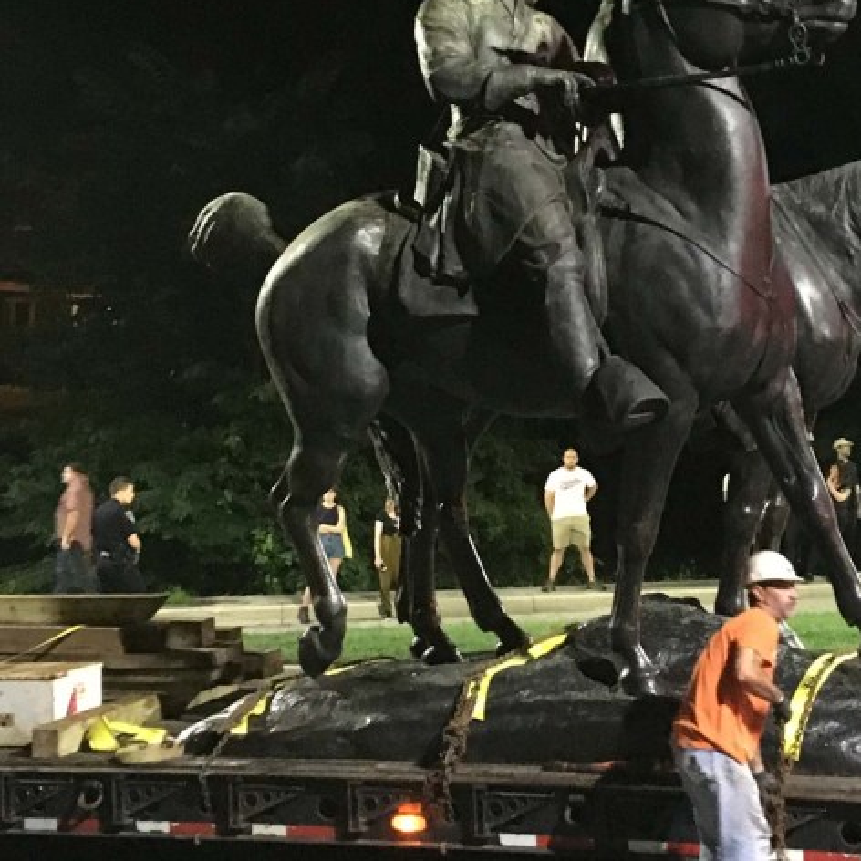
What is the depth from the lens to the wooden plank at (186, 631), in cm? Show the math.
Edges: (163, 634), (216, 632)
Physical size across the view ~ 26.9 cm
Size in the image = sqrt((216 - 163)**2 + (634 - 632)**2) = 53 px
Focal length ~ 1470 px
Depth = focal length * physical size / size in the image = 1470 * 26.9 / 53 = 746.1 cm
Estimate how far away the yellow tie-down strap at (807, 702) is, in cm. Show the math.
Edges: (847, 652), (785, 761)
Physical size across the view ~ 45.3 cm
Size in the image = sqrt((847 - 785)**2 + (761 - 652)**2) = 125 px
Depth = focal length * physical size / size in the image = 1470 * 45.3 / 125 = 532.7 cm
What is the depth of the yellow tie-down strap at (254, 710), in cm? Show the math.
Edges: (272, 690), (234, 736)
Physical size across the view ~ 24.4 cm
Size in the image = sqrt((272 - 234)**2 + (736 - 690)**2) = 60 px
Depth = focal length * physical size / size in the image = 1470 * 24.4 / 60 = 597.8 cm
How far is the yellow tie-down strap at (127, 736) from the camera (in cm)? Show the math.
Edges: (84, 734), (171, 737)
Physical size across the view ~ 36.0 cm
Size in the image = sqrt((171 - 84)**2 + (737 - 734)**2) = 87 px
Depth = focal length * physical size / size in the image = 1470 * 36.0 / 87 = 608.3 cm
